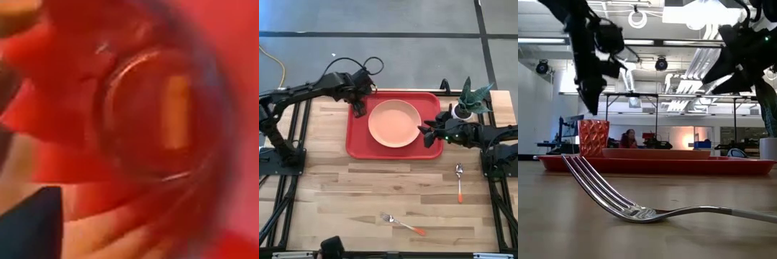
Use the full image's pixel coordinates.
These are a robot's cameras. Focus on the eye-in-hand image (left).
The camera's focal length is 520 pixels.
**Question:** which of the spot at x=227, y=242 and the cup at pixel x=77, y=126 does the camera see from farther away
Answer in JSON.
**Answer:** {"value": "spot at x=227, y=242"}

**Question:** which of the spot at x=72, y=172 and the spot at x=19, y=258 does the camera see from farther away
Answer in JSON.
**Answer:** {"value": "spot at x=72, y=172"}

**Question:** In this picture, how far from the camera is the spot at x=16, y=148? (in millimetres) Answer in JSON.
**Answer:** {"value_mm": 138}

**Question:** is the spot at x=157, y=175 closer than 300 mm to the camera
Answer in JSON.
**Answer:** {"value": true}

